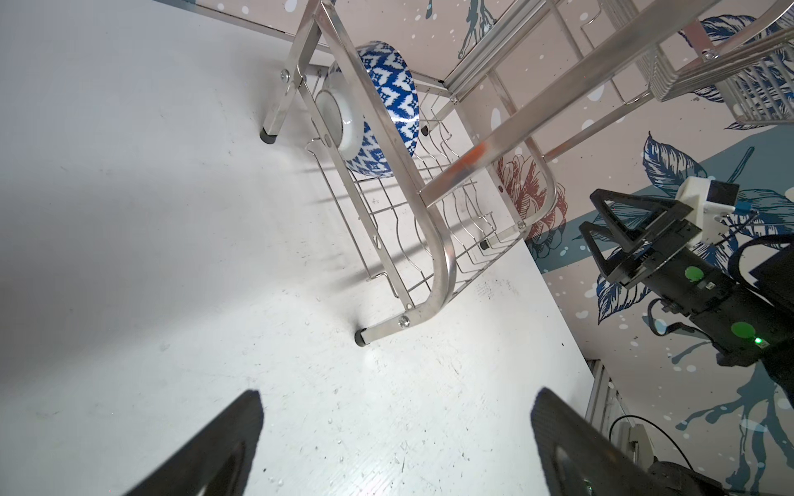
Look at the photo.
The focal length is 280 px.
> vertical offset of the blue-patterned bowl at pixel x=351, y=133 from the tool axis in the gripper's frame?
up: 2 in
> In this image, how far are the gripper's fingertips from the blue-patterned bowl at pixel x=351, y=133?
about 9 in
